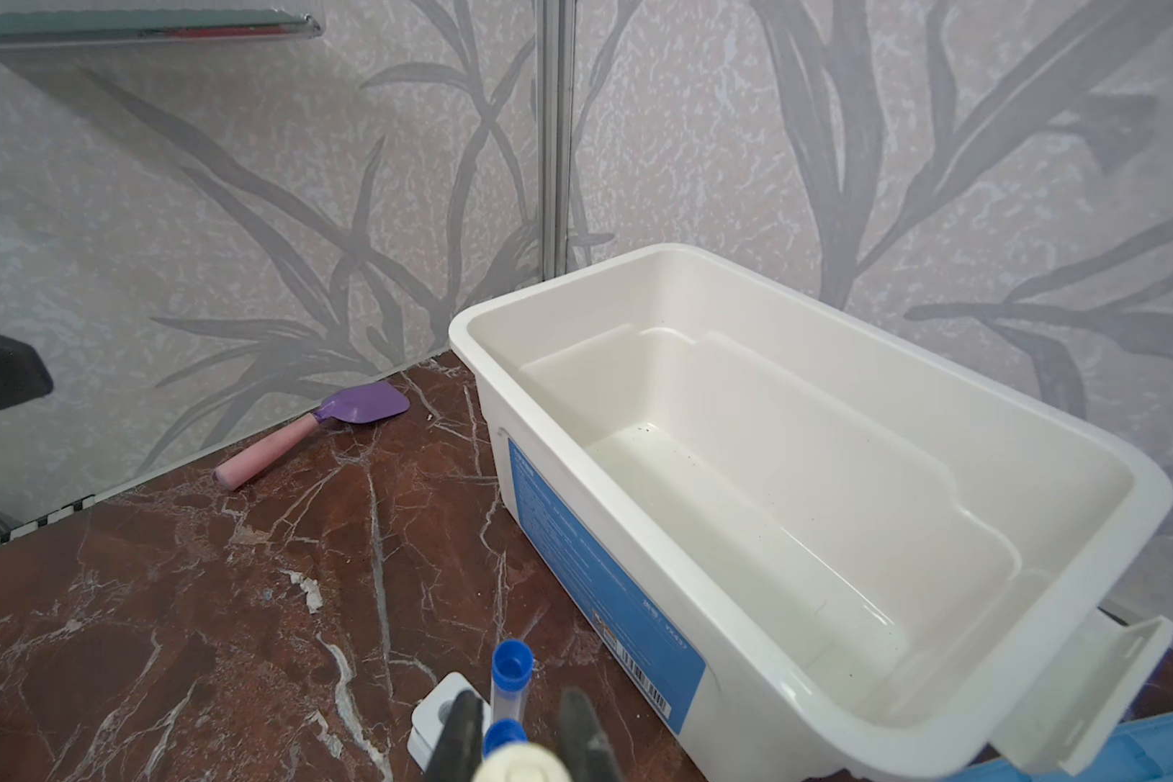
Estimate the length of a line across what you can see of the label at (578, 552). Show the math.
Real size ≈ 18.1 cm
Endpoints: (511, 463), (691, 701)
Size in the image = √((691 - 511)² + (701 - 463)²) = 298 px
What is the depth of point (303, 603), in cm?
39.0
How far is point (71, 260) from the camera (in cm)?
44.4
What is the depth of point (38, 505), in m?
0.523
